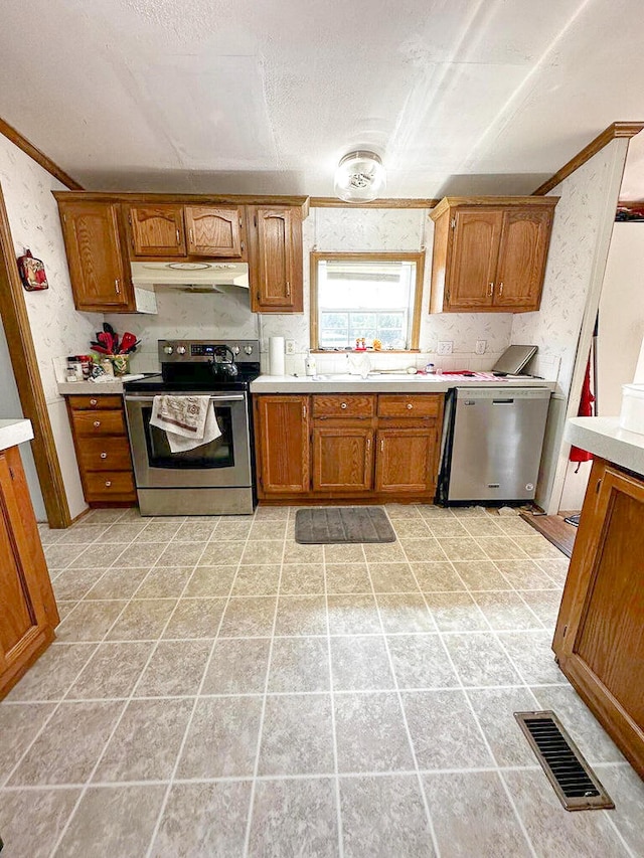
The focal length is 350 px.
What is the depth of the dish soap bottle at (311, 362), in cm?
298.2
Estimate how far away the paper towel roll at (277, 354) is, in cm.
292.8
